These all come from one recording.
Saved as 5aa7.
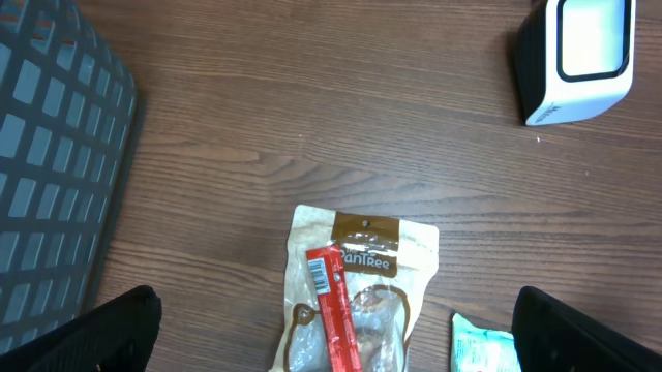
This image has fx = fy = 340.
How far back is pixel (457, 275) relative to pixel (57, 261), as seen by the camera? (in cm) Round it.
10 cm
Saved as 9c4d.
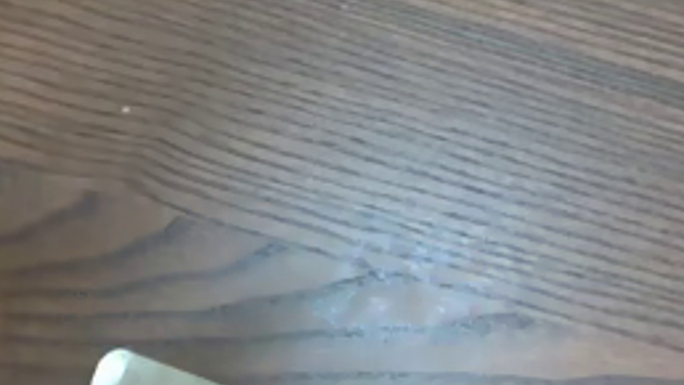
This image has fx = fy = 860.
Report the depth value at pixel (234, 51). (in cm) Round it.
29 cm
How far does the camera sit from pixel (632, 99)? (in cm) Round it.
31 cm
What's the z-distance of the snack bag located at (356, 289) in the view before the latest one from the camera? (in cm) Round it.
32 cm
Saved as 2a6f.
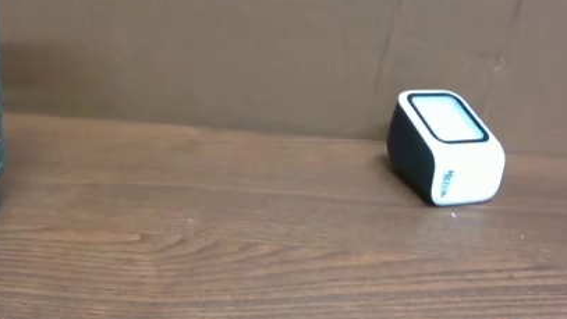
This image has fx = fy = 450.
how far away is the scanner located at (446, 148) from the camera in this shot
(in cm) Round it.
48 cm
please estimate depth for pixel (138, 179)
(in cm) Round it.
48 cm
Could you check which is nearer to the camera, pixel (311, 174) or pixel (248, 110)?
pixel (311, 174)
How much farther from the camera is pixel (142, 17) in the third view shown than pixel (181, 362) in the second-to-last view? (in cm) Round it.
30 cm
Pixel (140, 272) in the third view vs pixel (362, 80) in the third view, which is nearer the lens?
pixel (140, 272) in the third view
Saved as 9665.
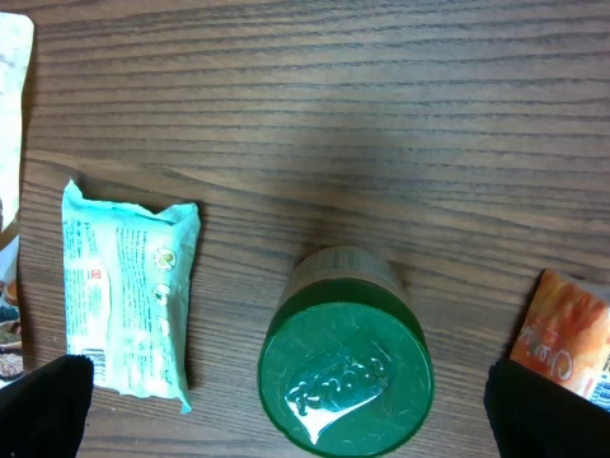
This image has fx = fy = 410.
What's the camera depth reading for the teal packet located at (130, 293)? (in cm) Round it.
22 cm
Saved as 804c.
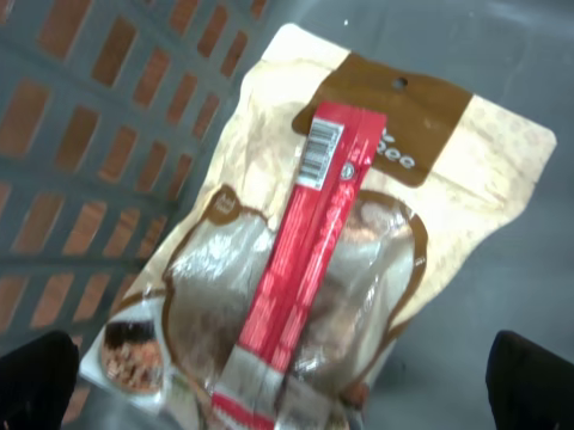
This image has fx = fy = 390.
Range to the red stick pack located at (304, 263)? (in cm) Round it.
18 cm
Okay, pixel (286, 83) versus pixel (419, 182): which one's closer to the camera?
pixel (419, 182)
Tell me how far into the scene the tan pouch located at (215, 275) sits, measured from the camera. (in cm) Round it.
21 cm
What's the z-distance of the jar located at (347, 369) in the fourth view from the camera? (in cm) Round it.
15 cm
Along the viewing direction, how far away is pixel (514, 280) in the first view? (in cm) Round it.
36 cm
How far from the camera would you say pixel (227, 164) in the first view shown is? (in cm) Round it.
37 cm
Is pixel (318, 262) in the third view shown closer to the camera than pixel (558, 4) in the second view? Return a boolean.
false
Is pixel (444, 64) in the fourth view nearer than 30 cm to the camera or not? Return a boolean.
true
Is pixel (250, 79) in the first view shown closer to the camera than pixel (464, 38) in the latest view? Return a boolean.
false
